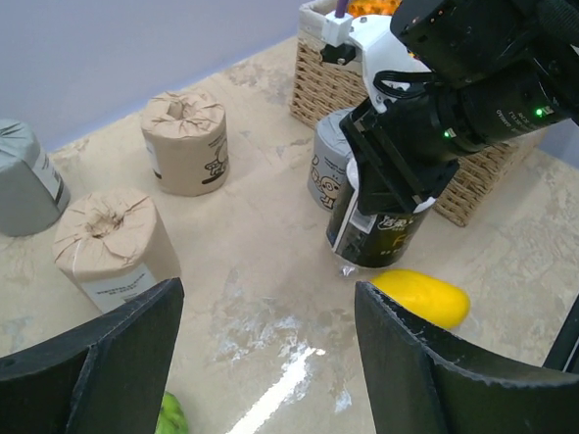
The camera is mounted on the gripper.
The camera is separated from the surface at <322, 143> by 476 mm.
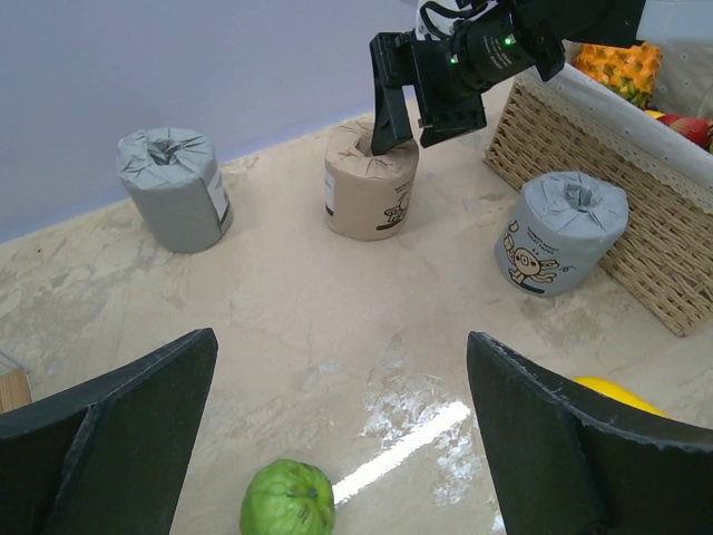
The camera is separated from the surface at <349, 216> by 522 mm.
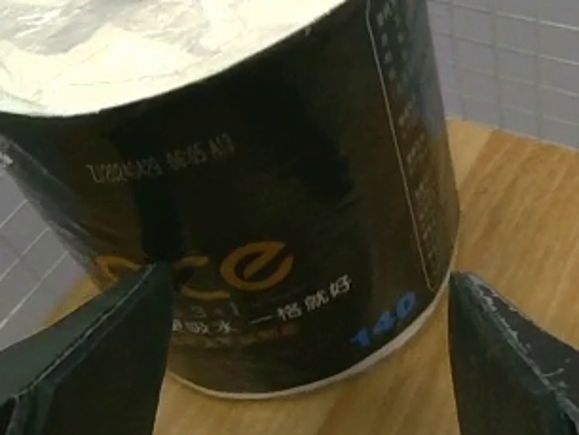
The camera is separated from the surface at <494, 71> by 522 mm.
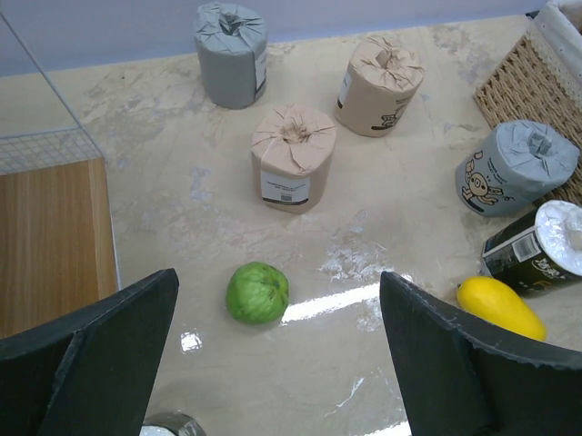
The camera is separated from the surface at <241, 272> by 403 mm.
